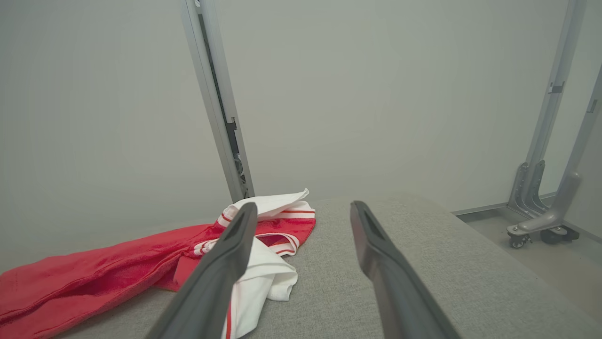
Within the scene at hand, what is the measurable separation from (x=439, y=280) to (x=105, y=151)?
2.417ft

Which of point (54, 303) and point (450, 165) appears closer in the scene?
point (54, 303)

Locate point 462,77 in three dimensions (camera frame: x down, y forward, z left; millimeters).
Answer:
(-250, 631, -450)

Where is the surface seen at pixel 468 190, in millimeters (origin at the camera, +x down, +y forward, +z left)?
(74, 771, -568)

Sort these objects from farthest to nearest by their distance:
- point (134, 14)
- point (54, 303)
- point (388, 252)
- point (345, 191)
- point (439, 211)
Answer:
point (345, 191) > point (134, 14) > point (439, 211) > point (54, 303) > point (388, 252)

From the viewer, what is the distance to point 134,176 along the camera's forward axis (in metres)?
0.61

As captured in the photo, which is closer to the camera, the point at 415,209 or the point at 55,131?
the point at 415,209

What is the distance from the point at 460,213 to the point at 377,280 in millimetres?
916

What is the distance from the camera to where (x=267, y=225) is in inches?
13.44

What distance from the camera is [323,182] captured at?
702mm

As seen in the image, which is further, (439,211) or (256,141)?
(256,141)

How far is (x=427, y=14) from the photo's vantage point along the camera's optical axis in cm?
56.6

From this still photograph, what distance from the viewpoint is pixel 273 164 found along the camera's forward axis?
2.181 ft

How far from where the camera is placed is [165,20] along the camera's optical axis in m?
0.51

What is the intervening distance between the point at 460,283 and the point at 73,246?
594mm

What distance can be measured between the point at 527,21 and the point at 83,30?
1103 mm

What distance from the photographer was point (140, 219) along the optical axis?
2.130ft

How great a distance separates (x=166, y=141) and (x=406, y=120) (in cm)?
65.1

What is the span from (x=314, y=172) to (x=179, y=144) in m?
0.37

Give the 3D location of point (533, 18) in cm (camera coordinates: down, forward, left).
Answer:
(-40.8, 59.2, -63.6)

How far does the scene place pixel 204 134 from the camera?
60.5 cm

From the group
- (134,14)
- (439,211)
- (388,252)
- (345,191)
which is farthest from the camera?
(345,191)

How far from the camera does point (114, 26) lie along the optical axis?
0.49m
